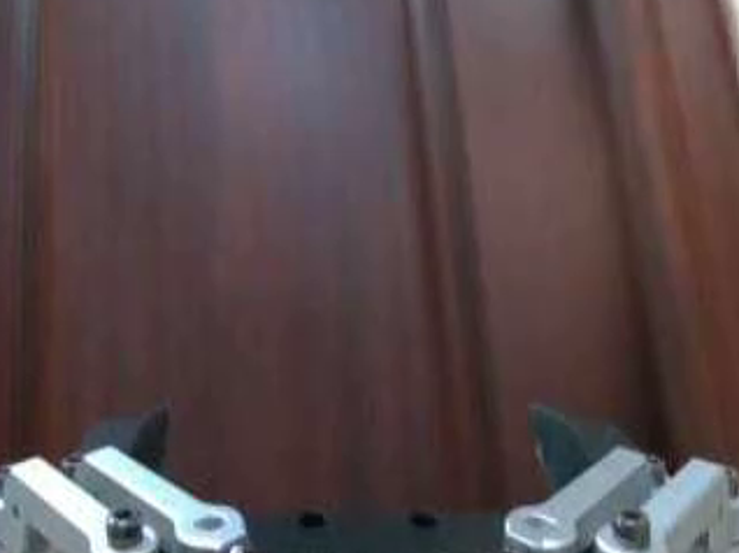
Give me the direct distance from point <465, 128> to point <1, 398>. In inches, please. Digits only.
Answer: 18.3
Distance of point <1, 398> from the lens in inches? Digits only.
Answer: 27.5
distance from camera to point <345, 342> in inches? Digits only.
Answer: 24.9
How long would a straight line from point <396, 303> to point <345, 342> be in inches? Digits only.
Answer: 1.9
How far away from the viewer does point <465, 128> sit in inches? Digits only.
Answer: 24.7
distance camera point <396, 303>
In inches, please. Digits only.
Answer: 24.7
What is the depth value of point <126, 221> in inches? Digits only.
Answer: 27.4
